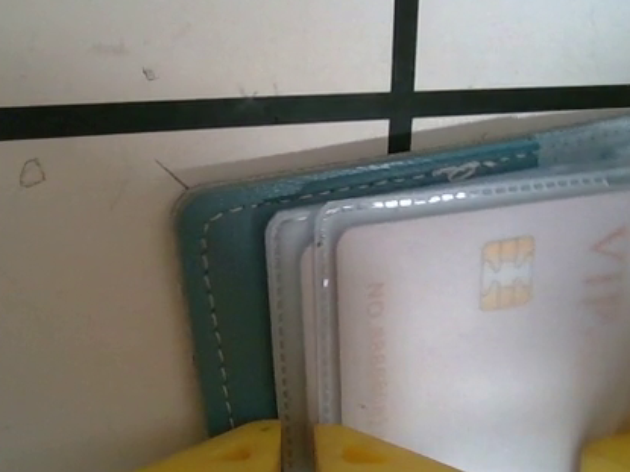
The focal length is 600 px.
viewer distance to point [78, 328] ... 8.0 cm
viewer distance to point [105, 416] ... 8.6 cm
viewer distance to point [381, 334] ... 8.8 cm
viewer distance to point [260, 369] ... 8.9 cm
